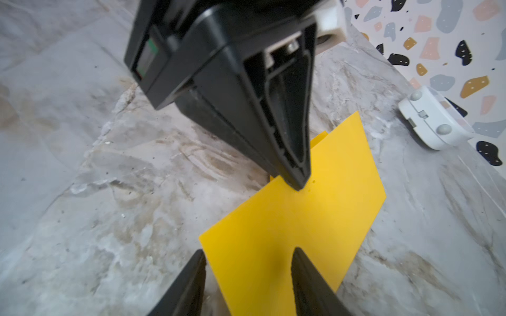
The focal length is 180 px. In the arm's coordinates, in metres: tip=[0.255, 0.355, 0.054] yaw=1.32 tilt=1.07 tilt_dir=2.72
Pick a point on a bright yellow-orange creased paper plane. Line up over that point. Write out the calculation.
Bright yellow-orange creased paper plane: pixel (320, 218)
Going straight down, the gripper lands at: (247, 257)
Error right in the image ~ 0.052 m
Error up in the image ~ 0.023 m
Image right, in the arm's axes = (cos(yaw), sin(yaw)) = (cos(1.32), sin(1.32)) = (0.248, 0.969)
Image up, in the arm's axes = (-sin(yaw), cos(yaw)) = (-0.969, 0.248)
Move = error right * image right + error up * image up = 0.052 * (0.248, 0.969) + 0.023 * (-0.969, 0.248) = (-0.009, 0.056) m
Target = tip + move = (0.255, 0.355) + (-0.009, 0.056) = (0.246, 0.411) m
Length of the move = sqrt((-0.009)**2 + 0.056**2) = 0.057 m
Lined up before the move (within 0.02 m)? 0.057 >= 0.02, so no
